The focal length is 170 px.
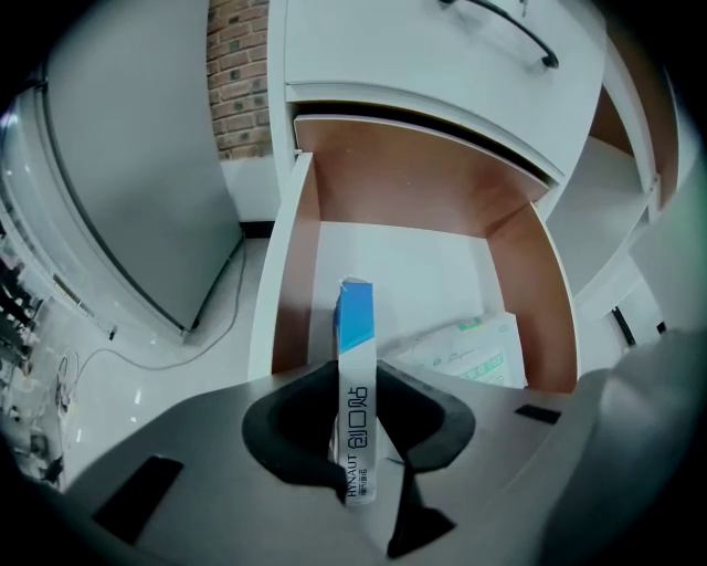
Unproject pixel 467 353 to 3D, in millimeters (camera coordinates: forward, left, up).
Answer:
(137, -111, -70)

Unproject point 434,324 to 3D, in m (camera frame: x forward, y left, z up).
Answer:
(0.200, -0.104, -0.056)

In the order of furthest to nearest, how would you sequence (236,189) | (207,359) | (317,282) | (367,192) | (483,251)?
(236,189) > (207,359) > (483,251) > (317,282) > (367,192)

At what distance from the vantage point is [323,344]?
7.35 inches

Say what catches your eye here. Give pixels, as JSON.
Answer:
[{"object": "open drawer", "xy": [289, 276]}, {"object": "thin blue-and-white box", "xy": [355, 321]}]

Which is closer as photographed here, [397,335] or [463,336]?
[463,336]

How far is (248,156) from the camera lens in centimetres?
51.5

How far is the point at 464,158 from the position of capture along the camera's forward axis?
0.126 metres

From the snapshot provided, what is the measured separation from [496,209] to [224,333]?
787 millimetres

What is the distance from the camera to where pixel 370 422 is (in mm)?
81

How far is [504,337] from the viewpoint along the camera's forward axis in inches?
5.59

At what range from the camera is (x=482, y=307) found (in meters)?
0.210

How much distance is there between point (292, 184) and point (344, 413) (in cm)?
16.8

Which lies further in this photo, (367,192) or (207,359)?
(207,359)

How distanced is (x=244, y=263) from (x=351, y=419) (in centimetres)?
75.3

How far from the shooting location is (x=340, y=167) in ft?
0.506

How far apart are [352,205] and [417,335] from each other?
0.614 feet

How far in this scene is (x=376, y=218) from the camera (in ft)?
0.765
